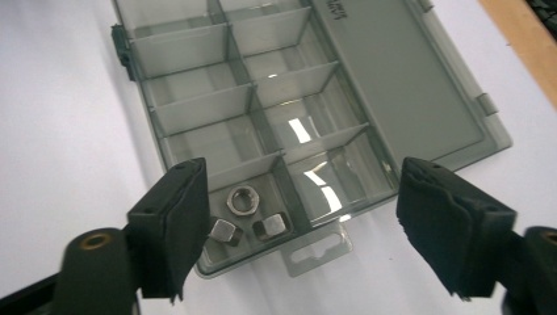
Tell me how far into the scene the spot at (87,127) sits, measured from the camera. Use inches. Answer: That's 7.7 inches.
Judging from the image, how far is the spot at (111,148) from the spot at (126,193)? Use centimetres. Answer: It's about 3.3 centimetres.
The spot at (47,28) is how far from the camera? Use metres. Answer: 0.210 metres from the camera.
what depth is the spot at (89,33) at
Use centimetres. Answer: It's roughly 21.5 centimetres from the lens.
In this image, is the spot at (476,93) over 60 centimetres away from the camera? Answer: nope
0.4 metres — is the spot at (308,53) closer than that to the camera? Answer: yep
